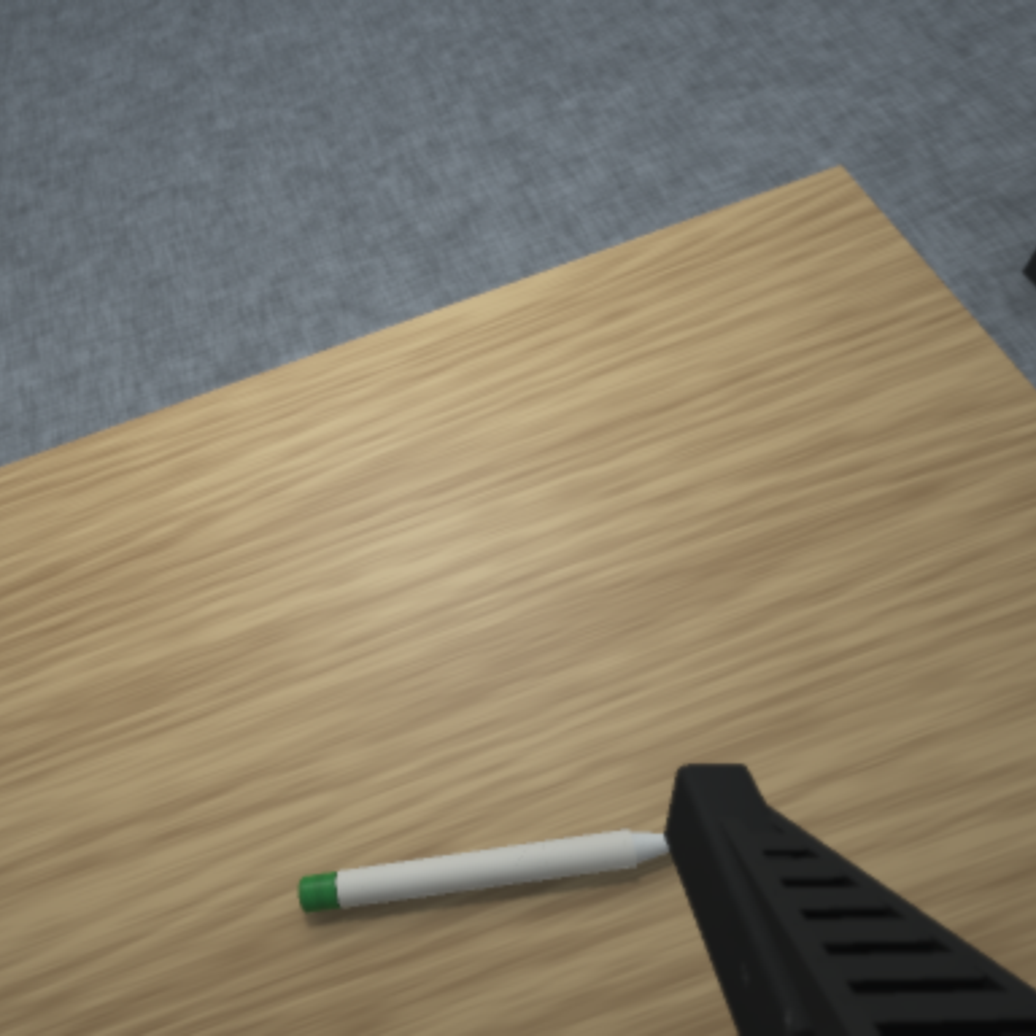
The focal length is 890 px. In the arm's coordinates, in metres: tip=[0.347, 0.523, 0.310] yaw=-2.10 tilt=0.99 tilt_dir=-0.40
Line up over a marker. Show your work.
Marker: at (478, 870)
Where the gripper would land, going straight down: (491, 940)
Error right in the image ~ -0.001 m
Error up in the image ~ 0.022 m
Image right, in the arm's axes = (cos(yaw), sin(yaw)) = (cos(-2.10), sin(-2.10)) = (-0.505, -0.863)
Image up, in the arm's axes = (-sin(yaw), cos(yaw)) = (0.863, -0.505)
Move = error right * image right + error up * image up = -0.001 * (-0.505, -0.863) + 0.022 * (0.863, -0.505) = (0.019, -0.010) m
Goal = tip + move = (0.347, 0.523) + (0.019, -0.010) = (0.366, 0.513) m
Distance to move = sqrt(0.019**2 + (-0.010)**2) = 0.021 m
Already lined up (within 0.02 m)? 0.021 >= 0.02, so no
